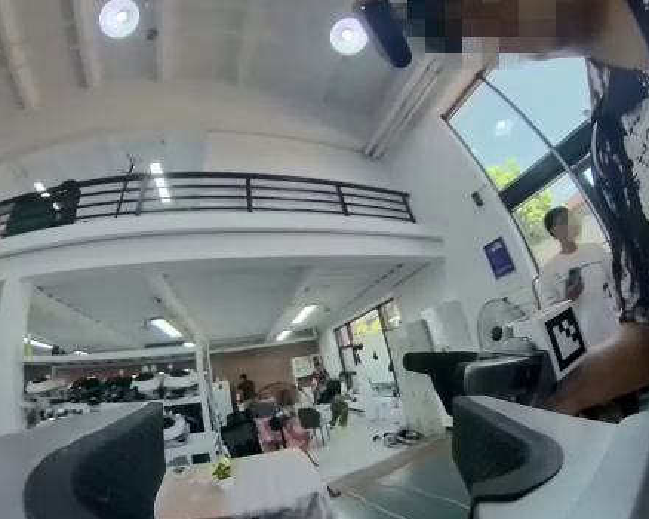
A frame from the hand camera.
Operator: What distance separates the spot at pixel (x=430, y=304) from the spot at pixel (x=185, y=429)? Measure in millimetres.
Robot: 3746 millimetres
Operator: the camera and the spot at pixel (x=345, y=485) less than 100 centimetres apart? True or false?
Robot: False
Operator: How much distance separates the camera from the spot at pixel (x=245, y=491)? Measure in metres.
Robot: 0.645 metres
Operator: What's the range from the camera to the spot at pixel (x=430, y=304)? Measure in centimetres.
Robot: 350.0 centimetres
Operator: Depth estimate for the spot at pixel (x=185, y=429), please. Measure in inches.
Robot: 56.6 inches
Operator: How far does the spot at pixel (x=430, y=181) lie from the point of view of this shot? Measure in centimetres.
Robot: 350.9 centimetres
